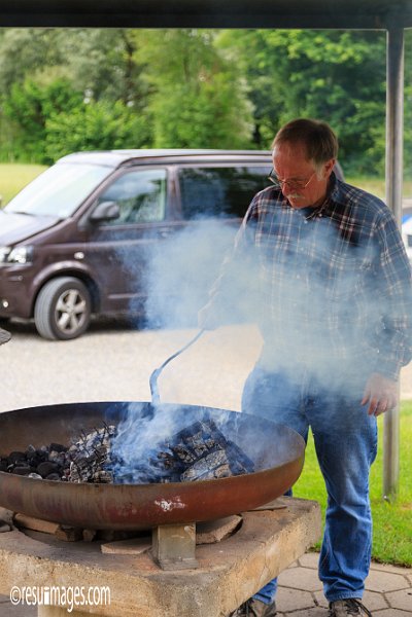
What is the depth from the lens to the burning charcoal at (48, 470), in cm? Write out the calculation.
Edges: (36, 470), (58, 470)
Actual size across the view ≈ 5.8 cm
Size in the image = 58 - 36 = 22 px
Focal length ≈ 940 px
Depth = focal length × actual size / size in the image = 940 × 5.8 / 22 = 247.8 cm
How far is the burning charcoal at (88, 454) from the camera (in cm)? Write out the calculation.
Edges: (104, 424), (104, 483)
Actual size across the view ≈ 16.4 cm
Size in the image = 483 - 424 = 59 px
Depth = focal length × actual size / size in the image = 940 × 16.4 / 59 = 261.3 cm
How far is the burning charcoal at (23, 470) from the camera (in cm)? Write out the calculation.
Edges: (14, 469), (31, 471)
Actual size across the view ≈ 4.6 cm
Size in the image = √((31 - 14)² + (471 - 469)²) = 17 px
Depth = focal length × actual size / size in the image = 940 × 4.6 / 17 = 254.4 cm
